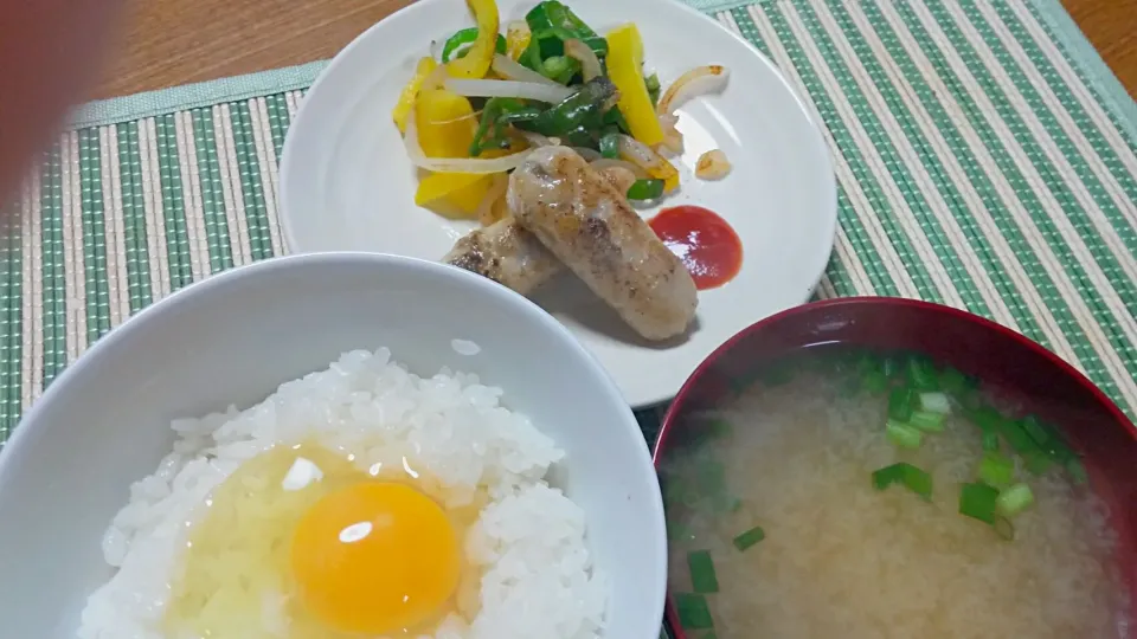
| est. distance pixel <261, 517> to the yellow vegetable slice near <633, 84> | 0.205 m |
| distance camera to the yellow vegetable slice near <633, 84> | 0.417 m |
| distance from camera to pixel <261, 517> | 0.300 m |
